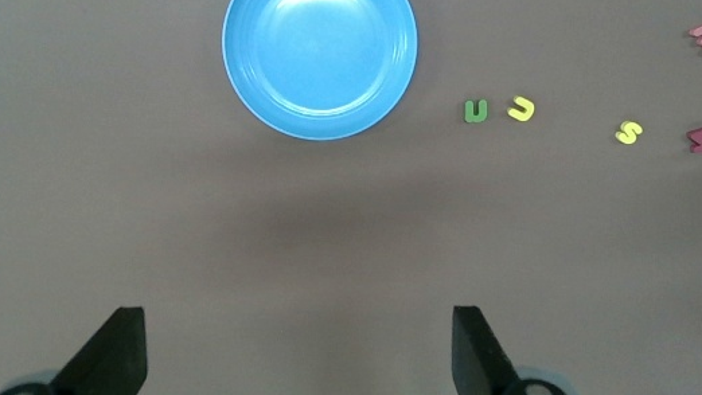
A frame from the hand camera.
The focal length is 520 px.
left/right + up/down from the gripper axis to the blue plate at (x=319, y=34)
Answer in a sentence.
The gripper should go 5 mm to the left and 119 mm up.
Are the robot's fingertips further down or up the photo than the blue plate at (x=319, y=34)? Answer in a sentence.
The robot's fingertips are further down in the photo.
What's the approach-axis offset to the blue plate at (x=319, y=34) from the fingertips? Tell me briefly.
The blue plate at (x=319, y=34): 392 mm.
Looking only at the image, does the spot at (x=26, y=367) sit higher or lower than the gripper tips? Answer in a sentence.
In the image, the spot at (x=26, y=367) appears lower than the gripper tips.
